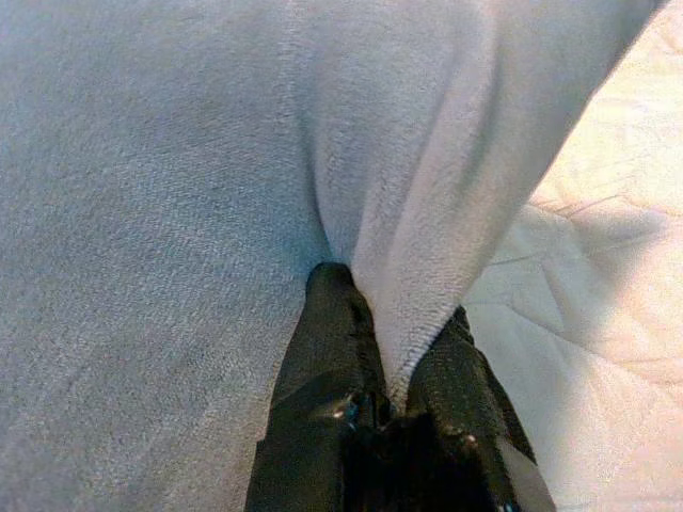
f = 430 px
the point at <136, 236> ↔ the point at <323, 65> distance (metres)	0.049
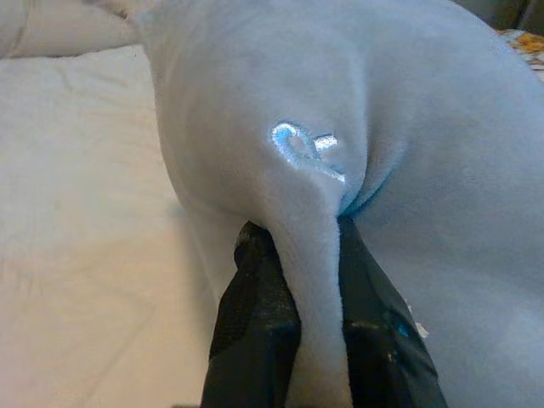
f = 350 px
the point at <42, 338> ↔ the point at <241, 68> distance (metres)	0.302
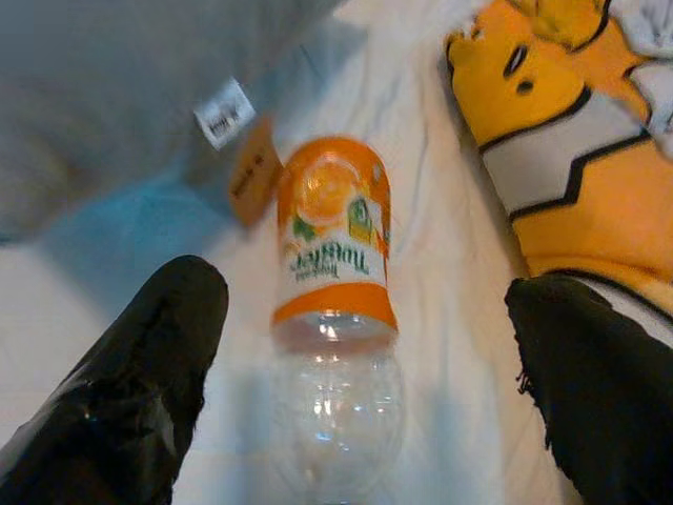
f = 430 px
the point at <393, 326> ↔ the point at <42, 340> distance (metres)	0.154
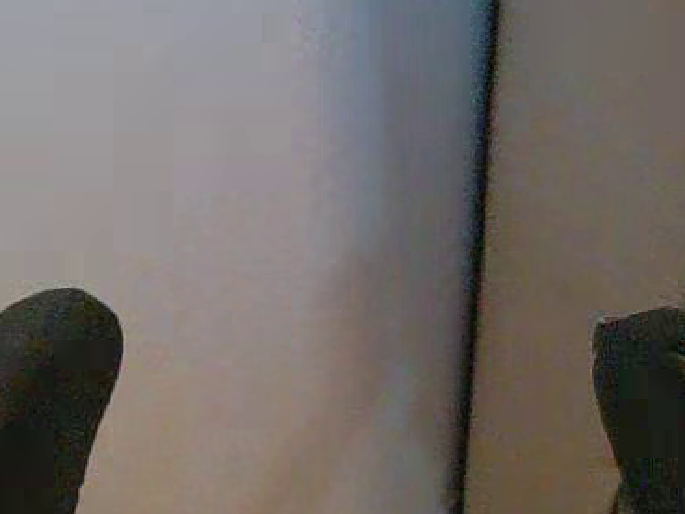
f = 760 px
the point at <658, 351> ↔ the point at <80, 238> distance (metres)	0.227
